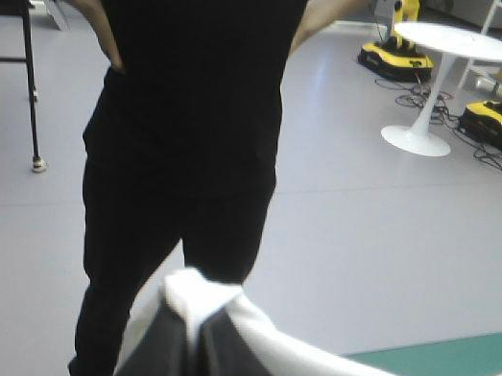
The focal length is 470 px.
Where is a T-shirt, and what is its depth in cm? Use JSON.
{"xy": [187, 125], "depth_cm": 84.1}
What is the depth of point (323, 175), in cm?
284.5
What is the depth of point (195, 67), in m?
0.78
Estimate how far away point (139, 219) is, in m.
0.97
